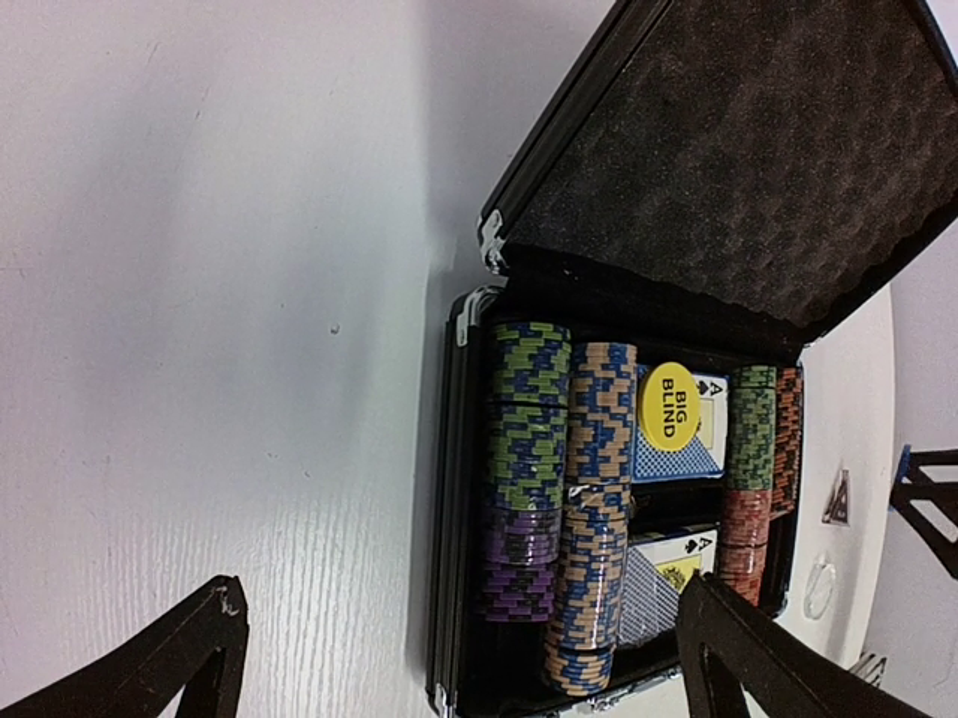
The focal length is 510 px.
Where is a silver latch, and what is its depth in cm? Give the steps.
Pixel: (490, 247)
Edge pixels: (489, 213), (495, 273)
Apparent span = sqrt((495 - 489)^2 + (273 - 213)^2) = 60 px
Physical span ≈ 2.6 cm
Distance from the camera = focal length * physical span / apparent span = 510 * 2.6 / 60 = 22.1 cm
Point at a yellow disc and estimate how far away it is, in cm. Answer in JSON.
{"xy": [669, 407], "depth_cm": 26.7}
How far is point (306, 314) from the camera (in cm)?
21.8
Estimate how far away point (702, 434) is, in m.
0.286
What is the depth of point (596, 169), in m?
0.197
